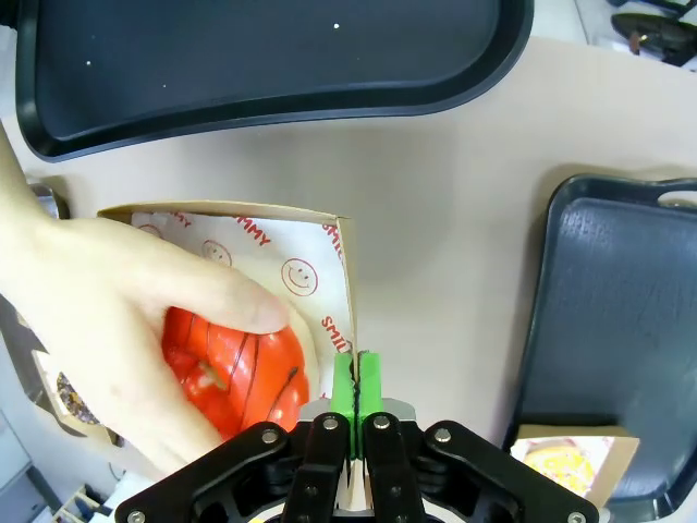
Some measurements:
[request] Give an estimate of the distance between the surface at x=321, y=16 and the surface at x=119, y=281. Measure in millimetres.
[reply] approx. 235 mm
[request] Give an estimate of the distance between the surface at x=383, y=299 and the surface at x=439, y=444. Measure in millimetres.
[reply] approx. 230 mm
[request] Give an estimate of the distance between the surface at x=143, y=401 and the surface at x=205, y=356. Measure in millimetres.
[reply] approx. 34 mm
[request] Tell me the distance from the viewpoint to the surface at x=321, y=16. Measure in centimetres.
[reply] approx. 25.3 cm
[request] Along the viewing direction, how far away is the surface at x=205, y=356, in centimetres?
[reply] approx. 15.9 cm
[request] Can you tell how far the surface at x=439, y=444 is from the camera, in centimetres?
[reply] approx. 9.5 cm
